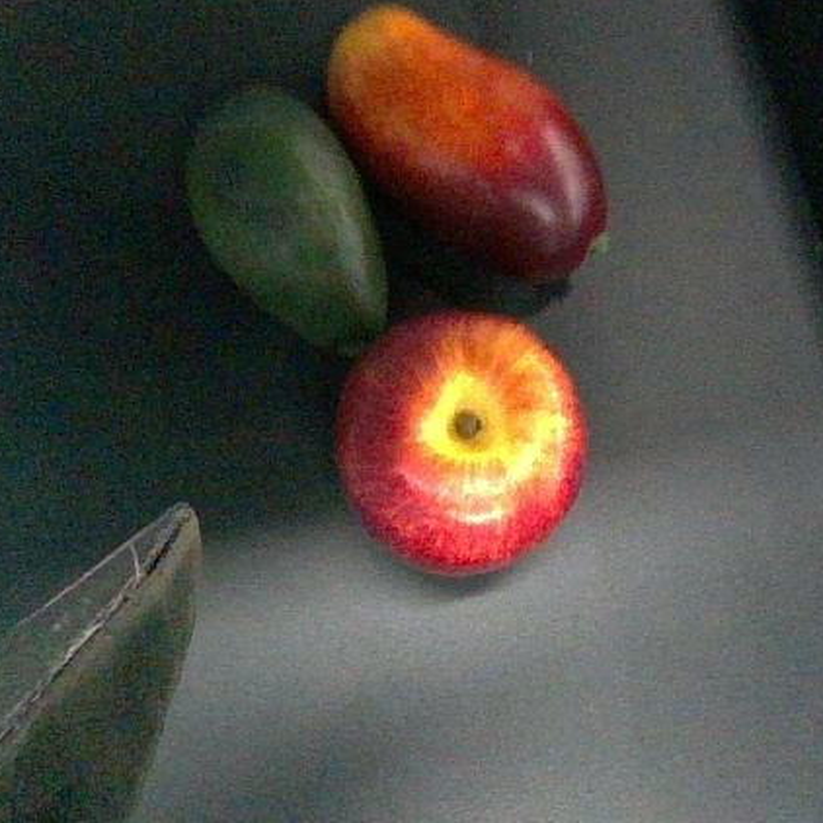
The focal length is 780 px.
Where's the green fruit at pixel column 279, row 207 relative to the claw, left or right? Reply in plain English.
With respect to the fingers, the green fruit at pixel column 279, row 207 is located on the left.
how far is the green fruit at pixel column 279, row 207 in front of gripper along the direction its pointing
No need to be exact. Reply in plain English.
The approach-axis offset between the TCP and the green fruit at pixel column 279, row 207 is 7 in.
